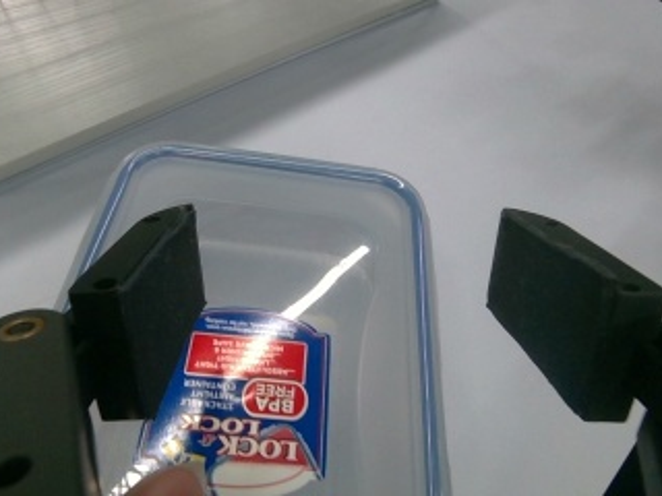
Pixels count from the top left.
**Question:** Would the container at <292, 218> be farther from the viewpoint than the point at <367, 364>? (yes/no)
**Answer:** Yes.

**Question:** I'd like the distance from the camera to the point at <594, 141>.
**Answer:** Maybe 33.6 centimeters.

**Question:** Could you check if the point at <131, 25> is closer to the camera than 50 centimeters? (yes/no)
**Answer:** Yes.

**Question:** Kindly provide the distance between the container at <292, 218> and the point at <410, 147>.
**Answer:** approx 10.1 centimeters

